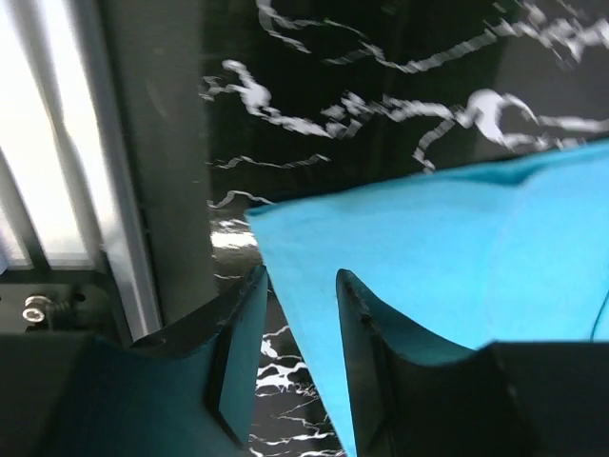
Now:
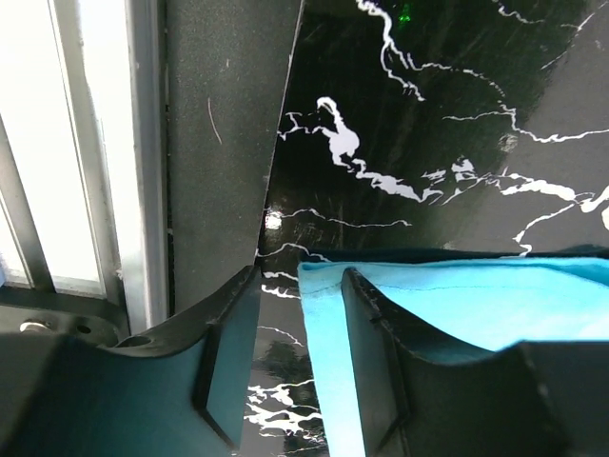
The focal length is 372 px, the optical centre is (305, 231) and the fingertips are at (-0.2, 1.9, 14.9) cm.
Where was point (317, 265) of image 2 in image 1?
[262, 209]
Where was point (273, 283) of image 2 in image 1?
[230, 231]
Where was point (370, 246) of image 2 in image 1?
[301, 183]
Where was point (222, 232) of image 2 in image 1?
[182, 198]
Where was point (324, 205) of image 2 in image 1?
[254, 152]
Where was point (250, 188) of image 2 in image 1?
[194, 149]
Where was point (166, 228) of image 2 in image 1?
[137, 204]
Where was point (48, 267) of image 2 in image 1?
[42, 248]
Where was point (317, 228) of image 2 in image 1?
[254, 174]
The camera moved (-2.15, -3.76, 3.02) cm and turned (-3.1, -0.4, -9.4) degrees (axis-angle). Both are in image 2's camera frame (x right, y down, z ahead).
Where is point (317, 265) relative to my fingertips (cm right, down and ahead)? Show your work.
Same point in image 1: (262, 209)
Lens distortion: small
With the camera's turn undone = (262, 209) rotated by (3.1, 0.4, 9.4) degrees = (270, 182)
Disparity in y = 182 - 265 = -83 px
Pixels from centre = 182 - 231 = -49 px
Depth = (focal length * move down - pixels from centre * move ahead) / disparity = (372 * (-3.76) - (-49) * 3.02) / (-83) = (-1398.72 - (-147.98)) / (-83) = -1250.74 / (-83) = 15.1 cm
Right of the camera = (x - centre x) * depth / focal length = (317 - 305) * 15.1 / 372 = 0.5 cm
Down from the camera = (y - centre y) * depth / focal length = (265 - 231) * 15.1 / 372 = 1.4 cm
Offset = (right, down, depth) - fingertips = (0.5, 1.4, 15.1) - (-0.2, 1.9, 14.9) = (0.7, -0.5, 0.2) cm
Would closing now pinch that exact spot? maybe
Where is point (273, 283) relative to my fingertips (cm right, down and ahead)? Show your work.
Same point in image 1: (230, 231)
Lens distortion: small
With the camera's turn undone = (230, 231) rotated by (3.1, 0.4, 9.4) degrees = (235, 199)
Disparity in y = 199 - 283 = -84 px
Pixels from centre = 199 - 231 = -32 px
Depth = (focal length * move down - pixels from centre * move ahead) / disparity = (372 * (-3.76) - (-32) * 3.02) / (-84) = (-1398.72 - (-96.64)) / (-84) = -1302.08 / (-84) = 15.5 cm
Right of the camera = (x - centre x) * depth / focal length = (273 - 305) * 15.5 / 372 = -1.3 cm
Down from the camera = (y - centre y) * depth / focal length = (283 - 231) * 15.5 / 372 = 2.2 cm
Offset = (right, down, depth) - fingertips = (-1.3, 2.2, 15.5) - (-0.2, 1.9, 14.9) = (-1.1, 0.3, 0.6) cm
Would closing now pinch that exact spot? yes
